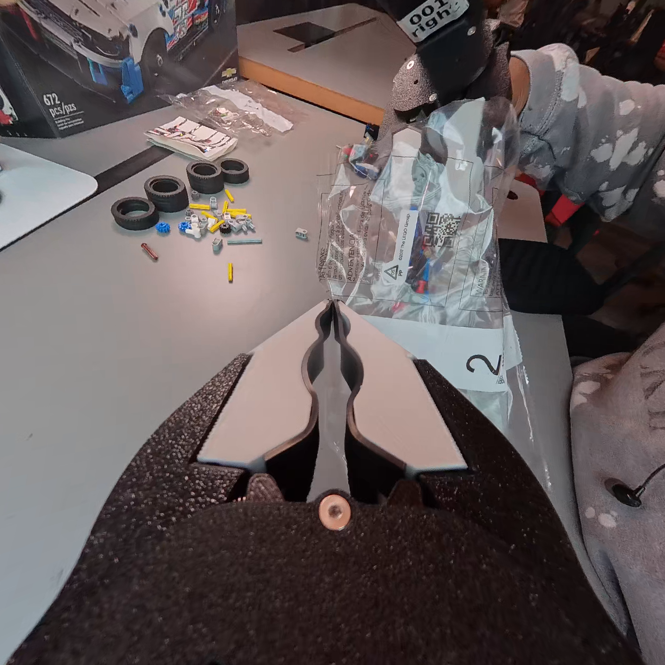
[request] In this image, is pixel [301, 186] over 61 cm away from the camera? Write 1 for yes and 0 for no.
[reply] 0
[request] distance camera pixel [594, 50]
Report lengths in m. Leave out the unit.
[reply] 3.276
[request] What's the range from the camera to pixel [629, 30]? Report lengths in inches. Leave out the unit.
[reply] 121.2
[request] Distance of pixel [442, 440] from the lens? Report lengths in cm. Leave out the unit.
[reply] 6.9
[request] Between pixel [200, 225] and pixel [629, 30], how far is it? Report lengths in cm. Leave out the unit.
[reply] 544.5
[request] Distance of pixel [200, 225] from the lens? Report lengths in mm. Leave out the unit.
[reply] 321
